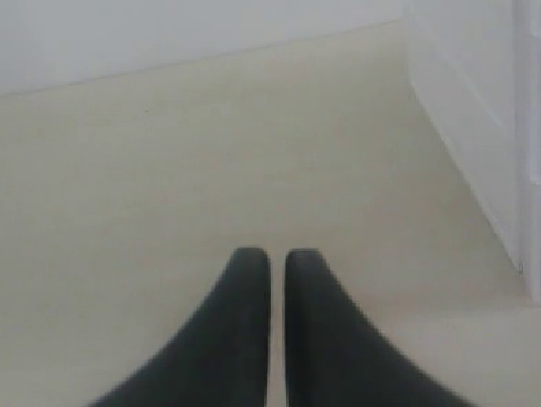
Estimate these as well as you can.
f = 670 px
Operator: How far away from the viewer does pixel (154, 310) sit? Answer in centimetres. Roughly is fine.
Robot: ~38 centimetres
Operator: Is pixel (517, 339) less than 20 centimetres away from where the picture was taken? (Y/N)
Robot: N
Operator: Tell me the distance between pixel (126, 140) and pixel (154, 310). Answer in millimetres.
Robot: ~200 millimetres
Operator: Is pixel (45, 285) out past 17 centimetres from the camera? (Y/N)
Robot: Y
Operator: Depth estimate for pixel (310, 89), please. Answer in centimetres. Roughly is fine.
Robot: ~55 centimetres
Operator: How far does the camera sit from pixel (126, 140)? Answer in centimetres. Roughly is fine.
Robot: ~54 centimetres
